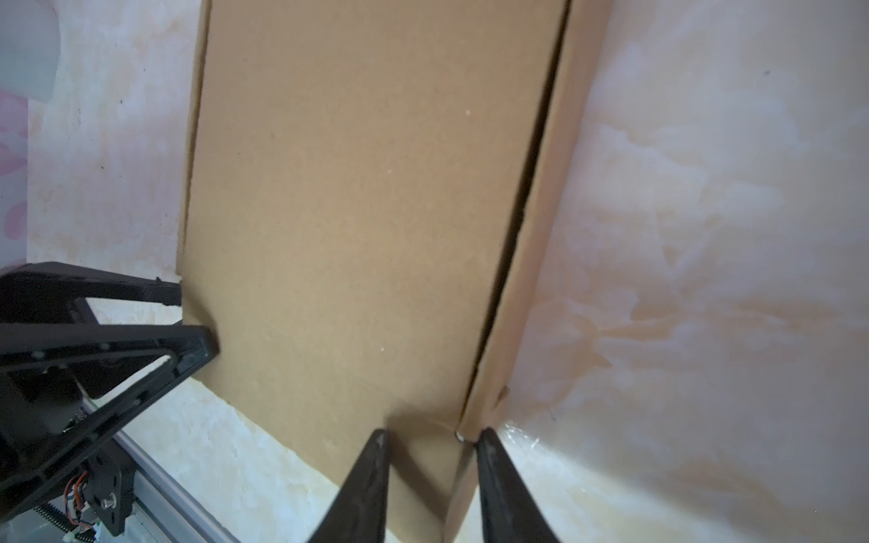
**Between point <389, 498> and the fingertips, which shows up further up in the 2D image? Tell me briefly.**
In the 2D image, the fingertips appear further up.

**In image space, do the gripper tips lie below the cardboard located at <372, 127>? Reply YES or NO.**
YES.

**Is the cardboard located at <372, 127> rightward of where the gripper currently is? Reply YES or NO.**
NO

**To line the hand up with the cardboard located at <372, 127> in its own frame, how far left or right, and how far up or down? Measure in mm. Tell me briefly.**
Shift 17 millimetres left and 83 millimetres up.

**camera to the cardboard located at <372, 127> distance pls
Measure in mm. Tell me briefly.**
The depth of the cardboard located at <372, 127> is 93 millimetres.

